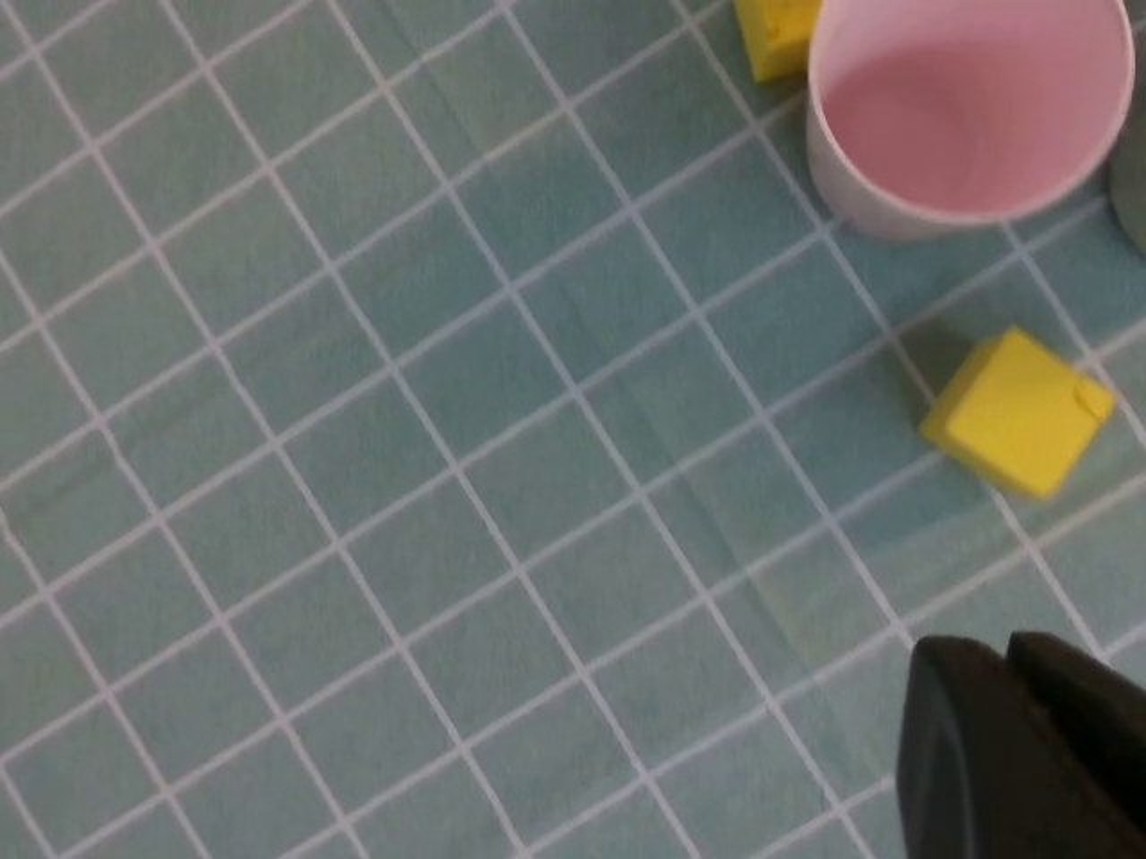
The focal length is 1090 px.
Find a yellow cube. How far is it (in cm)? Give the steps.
Pixel: (1017, 410)
Edges: (957, 372), (1079, 457)
Size in pixels = sqrt((1079 - 957)^2 + (457 - 372)^2) = 149 px
Actual size ≈ 4.4 cm
Distance from the camera = focal length * actual size / size in pixels = 1090 * 4.4 / 149 = 32.2 cm
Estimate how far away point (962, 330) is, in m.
0.358
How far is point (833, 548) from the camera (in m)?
0.360
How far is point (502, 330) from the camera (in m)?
0.375
